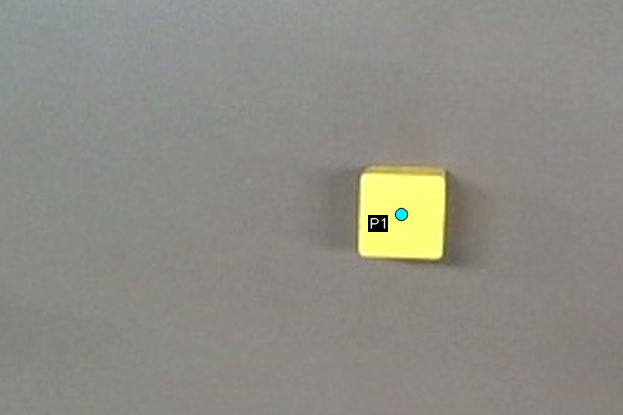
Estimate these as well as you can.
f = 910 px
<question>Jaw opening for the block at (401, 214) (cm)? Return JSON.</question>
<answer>{"value_cm": 5.4}</answer>
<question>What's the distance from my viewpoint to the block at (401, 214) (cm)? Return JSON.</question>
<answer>{"value_cm": 53.0}</answer>
